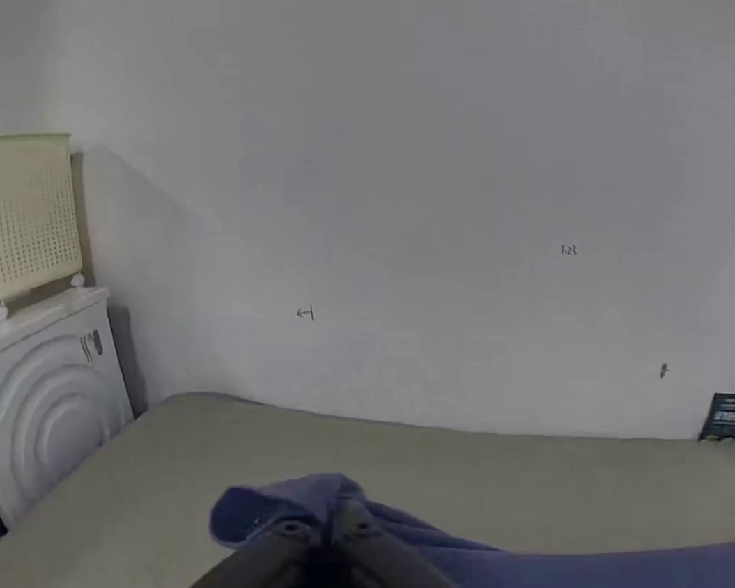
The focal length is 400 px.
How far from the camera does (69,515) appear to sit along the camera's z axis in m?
0.553

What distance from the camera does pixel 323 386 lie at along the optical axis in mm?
1052

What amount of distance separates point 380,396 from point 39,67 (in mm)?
1666

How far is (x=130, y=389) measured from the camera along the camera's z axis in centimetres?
121.3

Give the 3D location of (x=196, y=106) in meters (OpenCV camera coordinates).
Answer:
(-0.442, -0.516, 0.924)

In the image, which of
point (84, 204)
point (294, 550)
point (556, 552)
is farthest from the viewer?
point (84, 204)

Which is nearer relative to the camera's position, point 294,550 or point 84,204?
point 294,550

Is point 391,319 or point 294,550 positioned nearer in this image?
point 294,550

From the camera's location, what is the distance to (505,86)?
2.595 ft

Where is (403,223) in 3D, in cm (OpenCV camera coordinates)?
(8.5, -16.3, 91.2)

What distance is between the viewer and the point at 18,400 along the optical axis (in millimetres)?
656

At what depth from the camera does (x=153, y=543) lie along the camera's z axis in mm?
536

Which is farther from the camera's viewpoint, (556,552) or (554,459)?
(554,459)

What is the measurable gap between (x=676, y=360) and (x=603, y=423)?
268mm

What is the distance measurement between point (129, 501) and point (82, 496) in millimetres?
124

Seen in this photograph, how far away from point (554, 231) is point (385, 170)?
0.410m

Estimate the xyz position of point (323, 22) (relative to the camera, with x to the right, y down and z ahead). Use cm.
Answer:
(-8.9, -66.2, 81.9)

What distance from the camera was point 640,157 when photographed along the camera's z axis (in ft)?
2.501

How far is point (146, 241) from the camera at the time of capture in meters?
1.053

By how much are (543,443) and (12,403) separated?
1.283m

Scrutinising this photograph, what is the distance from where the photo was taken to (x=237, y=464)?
78.4cm

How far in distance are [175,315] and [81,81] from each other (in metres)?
0.872

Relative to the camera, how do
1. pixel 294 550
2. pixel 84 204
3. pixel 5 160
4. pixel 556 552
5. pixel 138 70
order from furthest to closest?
pixel 84 204
pixel 138 70
pixel 5 160
pixel 556 552
pixel 294 550
